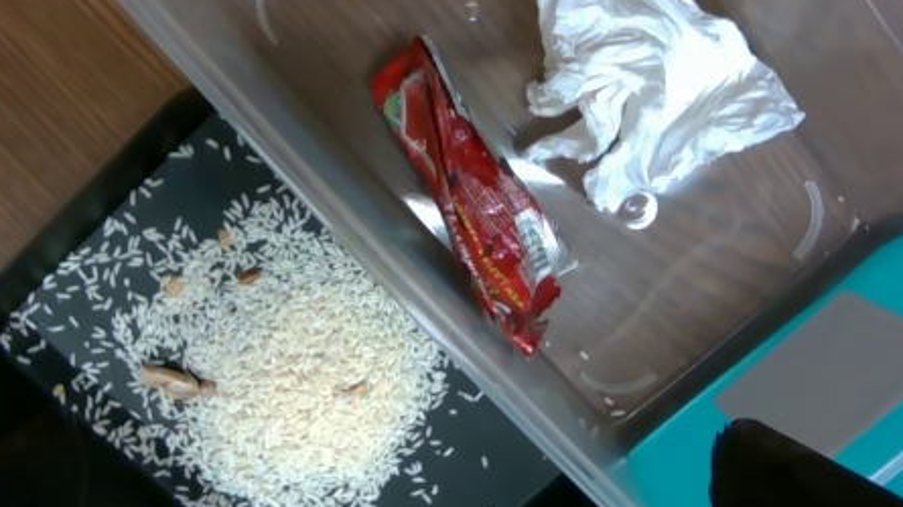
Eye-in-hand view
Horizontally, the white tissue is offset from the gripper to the right.
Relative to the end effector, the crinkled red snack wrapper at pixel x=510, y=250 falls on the right.
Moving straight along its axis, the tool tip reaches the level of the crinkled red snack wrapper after 18cm.
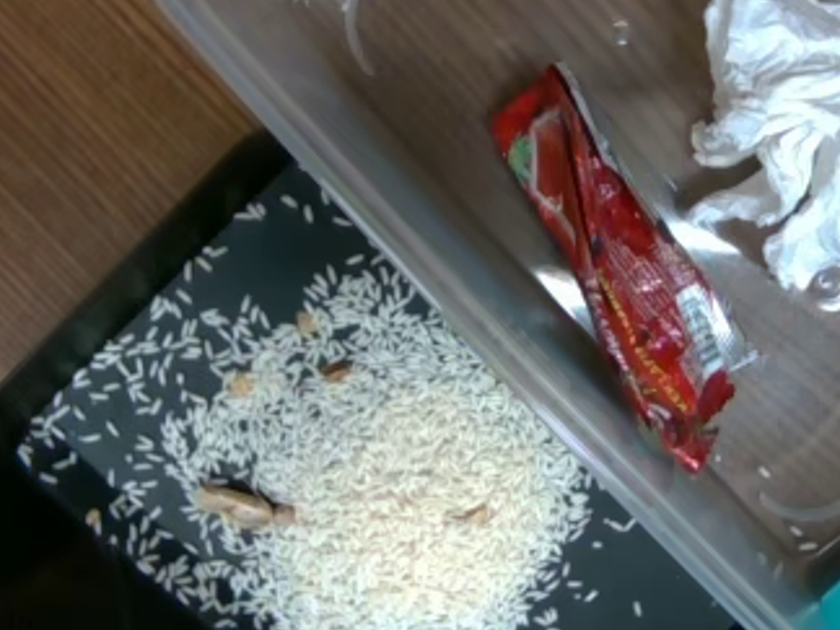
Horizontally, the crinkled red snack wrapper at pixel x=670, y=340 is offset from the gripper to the right.
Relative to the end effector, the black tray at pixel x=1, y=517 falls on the left.
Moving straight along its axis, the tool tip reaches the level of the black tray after 16cm.
